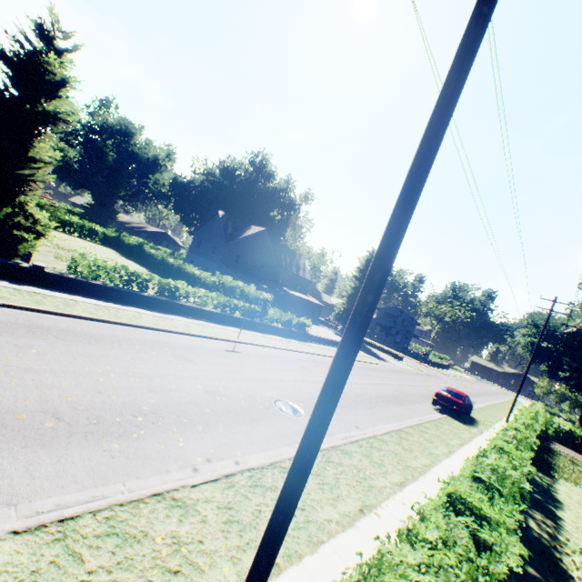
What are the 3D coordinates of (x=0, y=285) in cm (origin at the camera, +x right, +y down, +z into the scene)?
(-1093, -22, 1095)

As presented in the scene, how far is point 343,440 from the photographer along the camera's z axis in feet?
30.5

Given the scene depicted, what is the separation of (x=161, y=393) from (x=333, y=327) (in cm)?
4782

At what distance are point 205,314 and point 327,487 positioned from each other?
46.3 ft

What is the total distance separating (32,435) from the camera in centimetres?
501

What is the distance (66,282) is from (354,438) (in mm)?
13972

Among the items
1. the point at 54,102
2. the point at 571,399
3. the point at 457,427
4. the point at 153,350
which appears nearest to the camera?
the point at 153,350

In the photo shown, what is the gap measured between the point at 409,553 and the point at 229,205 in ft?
185

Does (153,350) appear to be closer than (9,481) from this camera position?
No

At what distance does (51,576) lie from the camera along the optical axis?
3170mm

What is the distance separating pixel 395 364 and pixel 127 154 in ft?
236

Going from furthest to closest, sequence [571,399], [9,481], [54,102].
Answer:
[571,399] → [54,102] → [9,481]

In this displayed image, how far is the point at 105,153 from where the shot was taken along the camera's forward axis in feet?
209

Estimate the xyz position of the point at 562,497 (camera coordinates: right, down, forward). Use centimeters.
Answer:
(1154, 880, 1238)

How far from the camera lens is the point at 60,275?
13.1 metres

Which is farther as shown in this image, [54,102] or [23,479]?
[54,102]

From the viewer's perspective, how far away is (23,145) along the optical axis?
1216 centimetres

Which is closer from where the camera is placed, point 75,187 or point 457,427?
point 457,427

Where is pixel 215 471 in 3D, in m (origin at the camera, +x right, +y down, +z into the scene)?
(-1.47, 3.55, 5.72)

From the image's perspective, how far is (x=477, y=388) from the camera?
50031 millimetres

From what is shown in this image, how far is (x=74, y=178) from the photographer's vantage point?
68812 mm

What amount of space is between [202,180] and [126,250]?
2271 centimetres

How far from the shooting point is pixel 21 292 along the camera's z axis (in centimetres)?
1103
